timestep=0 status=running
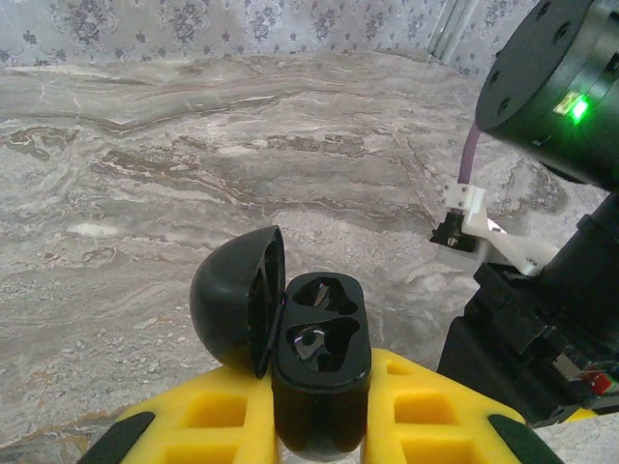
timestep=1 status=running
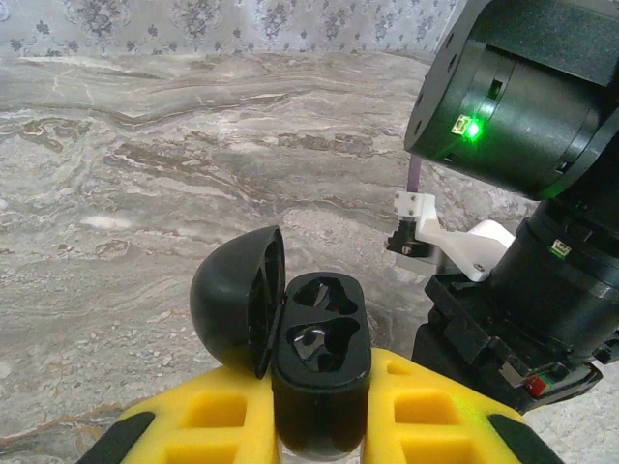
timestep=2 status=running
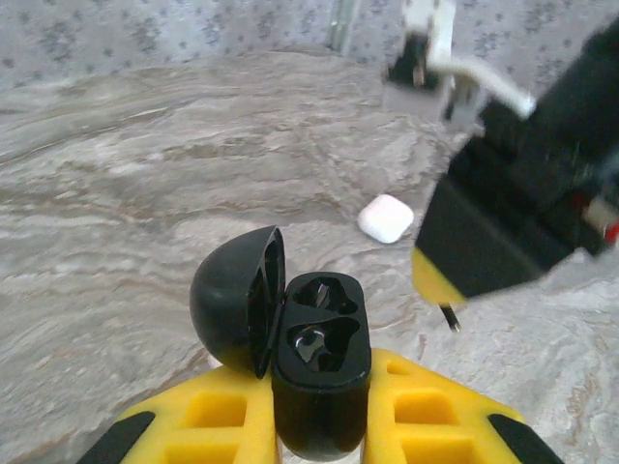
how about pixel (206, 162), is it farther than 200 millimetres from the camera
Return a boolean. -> True
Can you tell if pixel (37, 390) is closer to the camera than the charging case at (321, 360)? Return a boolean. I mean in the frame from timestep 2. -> False
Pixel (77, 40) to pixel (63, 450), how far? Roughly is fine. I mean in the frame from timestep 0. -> The distance separating pixel (77, 40) and pixel (63, 450) is roughly 440 millimetres.
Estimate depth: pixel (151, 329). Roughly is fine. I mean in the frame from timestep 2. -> Relative to the camera, pixel (151, 329) sits at a depth of 254 millimetres.
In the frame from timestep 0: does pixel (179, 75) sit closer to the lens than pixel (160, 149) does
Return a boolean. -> False
